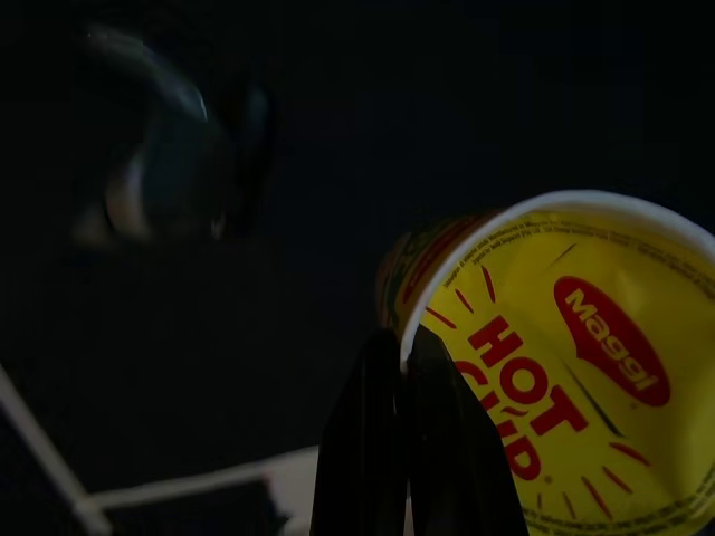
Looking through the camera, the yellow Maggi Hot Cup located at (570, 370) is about 4.9 in away.
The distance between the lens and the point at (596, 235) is 4.3 in.
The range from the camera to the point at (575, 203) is 3.5 in.
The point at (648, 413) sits 4.5 in from the camera.
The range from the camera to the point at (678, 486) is 4.1 in.
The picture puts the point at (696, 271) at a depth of 3.9 in.
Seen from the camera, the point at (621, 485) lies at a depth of 4.3 in.
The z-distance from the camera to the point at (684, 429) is 4.2 in.
